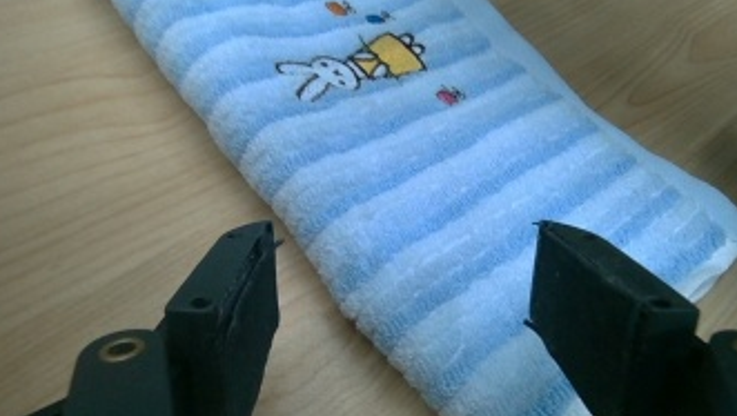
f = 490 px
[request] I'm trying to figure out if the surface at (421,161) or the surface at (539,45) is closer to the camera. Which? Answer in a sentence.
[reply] The surface at (421,161) is closer to the camera.
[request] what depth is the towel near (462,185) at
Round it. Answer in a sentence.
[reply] It's about 15 cm away.
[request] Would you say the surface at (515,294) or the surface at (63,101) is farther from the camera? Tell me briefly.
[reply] The surface at (63,101).
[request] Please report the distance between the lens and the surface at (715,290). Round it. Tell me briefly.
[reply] Estimated at 17 cm.
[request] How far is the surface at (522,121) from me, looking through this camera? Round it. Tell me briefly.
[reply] Somewhere near 18 cm.
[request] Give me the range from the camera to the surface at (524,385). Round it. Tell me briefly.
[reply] Roughly 12 cm.
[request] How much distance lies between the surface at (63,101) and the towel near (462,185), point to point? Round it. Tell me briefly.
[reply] Looks like 14 cm.
